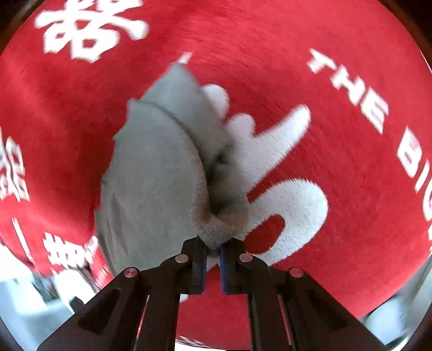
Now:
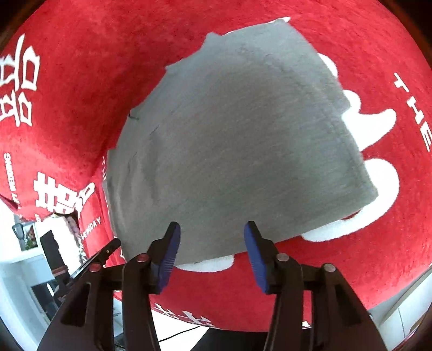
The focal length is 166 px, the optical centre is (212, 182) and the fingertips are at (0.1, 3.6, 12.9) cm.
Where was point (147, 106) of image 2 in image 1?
[110, 172]
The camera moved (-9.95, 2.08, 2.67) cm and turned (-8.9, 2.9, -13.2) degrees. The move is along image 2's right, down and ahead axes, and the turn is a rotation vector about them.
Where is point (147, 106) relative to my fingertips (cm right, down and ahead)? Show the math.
In image 1: (110, 172)
Lens distortion: too large to triangulate
Depth by eye ≈ 26.8 cm
Right of the camera ≈ -12.1 cm
Down from the camera ≈ -14.1 cm
From the fingertips = (right, down, depth) - fingertips = (-12.1, -14.1, 26.8) - (0.1, 3.6, 12.9) = (-12.2, -17.7, 13.9) cm
Between the fingers? no
